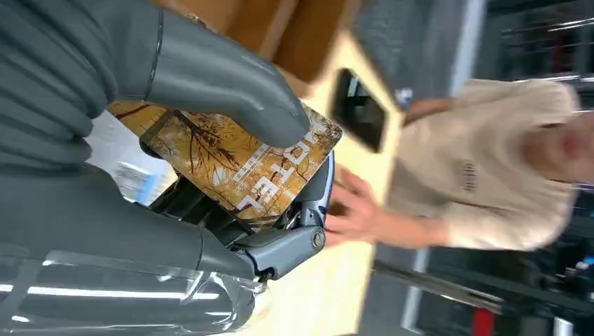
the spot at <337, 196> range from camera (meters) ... 0.36
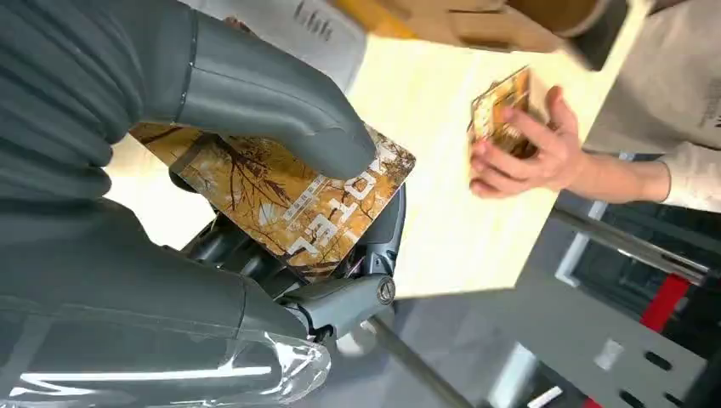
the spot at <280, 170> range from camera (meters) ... 0.12
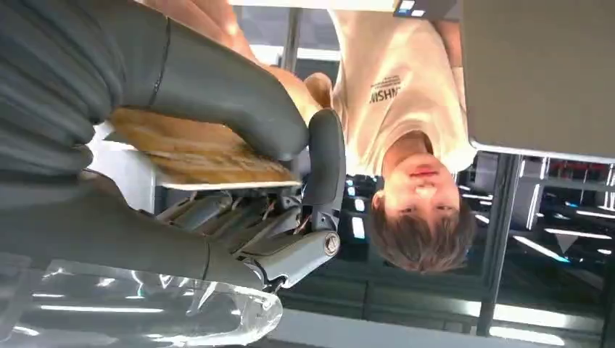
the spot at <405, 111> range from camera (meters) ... 0.71
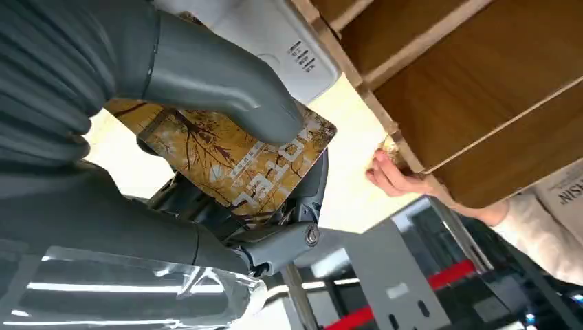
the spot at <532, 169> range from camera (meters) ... 0.13
